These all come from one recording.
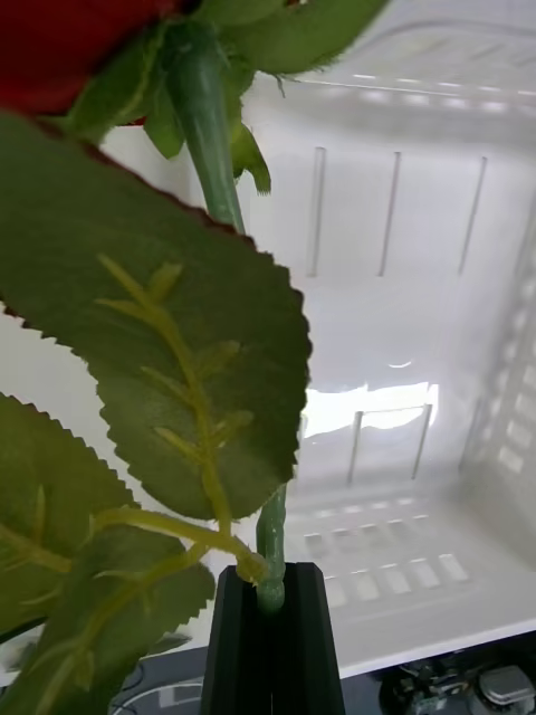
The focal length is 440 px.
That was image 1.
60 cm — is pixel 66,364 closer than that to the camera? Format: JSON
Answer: {"value": true}
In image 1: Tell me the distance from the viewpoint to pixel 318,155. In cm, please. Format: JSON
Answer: {"value_cm": 24.4}
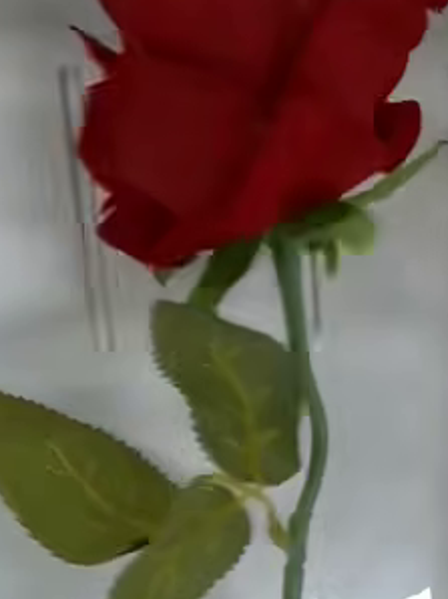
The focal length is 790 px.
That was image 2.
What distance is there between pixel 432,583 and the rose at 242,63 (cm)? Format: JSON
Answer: {"value_cm": 18.2}
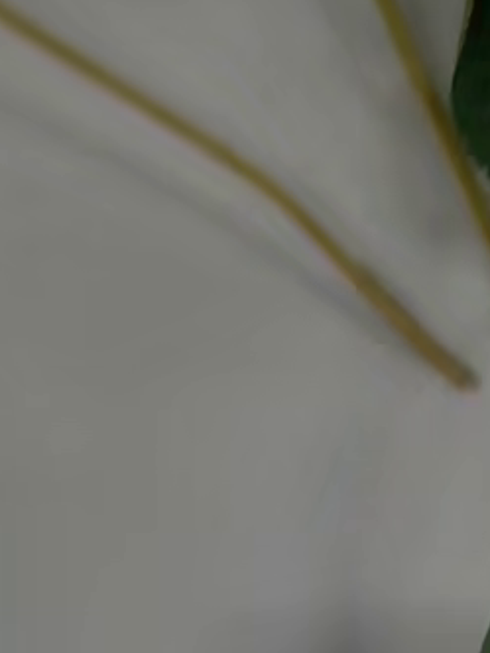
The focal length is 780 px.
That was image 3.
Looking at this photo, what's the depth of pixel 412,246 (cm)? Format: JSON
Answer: {"value_cm": 15.5}
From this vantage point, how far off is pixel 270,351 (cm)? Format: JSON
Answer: {"value_cm": 16.3}
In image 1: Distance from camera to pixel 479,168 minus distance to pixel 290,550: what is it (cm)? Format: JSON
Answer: {"value_cm": -7.5}
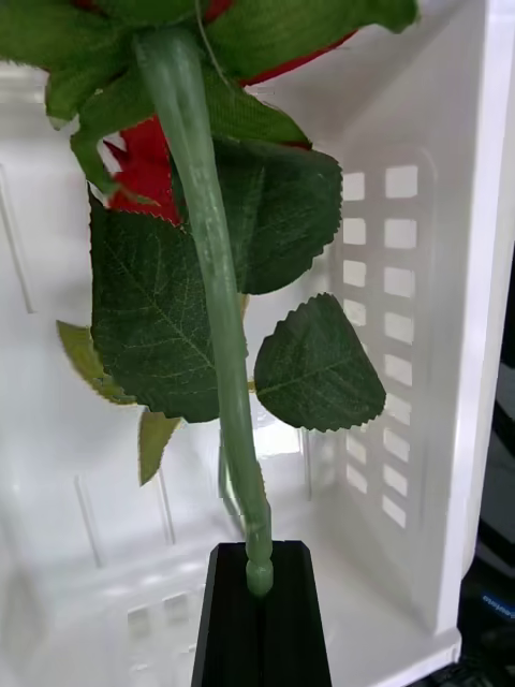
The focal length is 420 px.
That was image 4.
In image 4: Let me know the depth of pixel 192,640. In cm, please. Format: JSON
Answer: {"value_cm": 26.8}
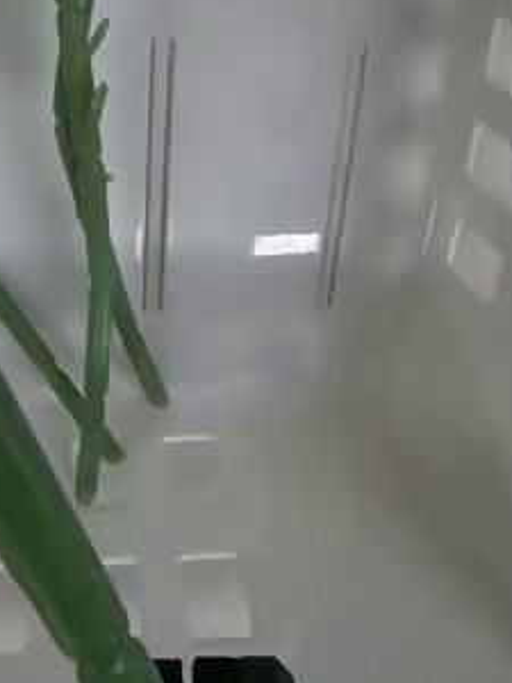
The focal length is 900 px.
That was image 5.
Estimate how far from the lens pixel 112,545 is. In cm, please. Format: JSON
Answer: {"value_cm": 22.2}
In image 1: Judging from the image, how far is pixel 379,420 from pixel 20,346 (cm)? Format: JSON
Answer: {"value_cm": 25.1}
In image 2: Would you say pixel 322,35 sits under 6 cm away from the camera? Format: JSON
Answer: {"value": false}
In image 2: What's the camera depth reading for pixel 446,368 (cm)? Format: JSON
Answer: {"value_cm": 24.3}
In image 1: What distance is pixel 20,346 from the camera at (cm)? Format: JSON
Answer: {"value_cm": 25.6}
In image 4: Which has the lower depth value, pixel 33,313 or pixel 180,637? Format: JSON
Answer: {"value": "pixel 33,313"}
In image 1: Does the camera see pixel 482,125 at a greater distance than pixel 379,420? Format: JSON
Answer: {"value": false}
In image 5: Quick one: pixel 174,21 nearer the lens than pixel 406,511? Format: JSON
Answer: {"value": true}
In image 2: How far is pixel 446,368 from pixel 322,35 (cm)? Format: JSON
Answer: {"value_cm": 12.6}
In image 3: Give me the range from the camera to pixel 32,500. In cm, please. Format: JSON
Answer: {"value_cm": 17.6}
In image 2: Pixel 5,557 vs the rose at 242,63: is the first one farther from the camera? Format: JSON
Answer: {"value": true}
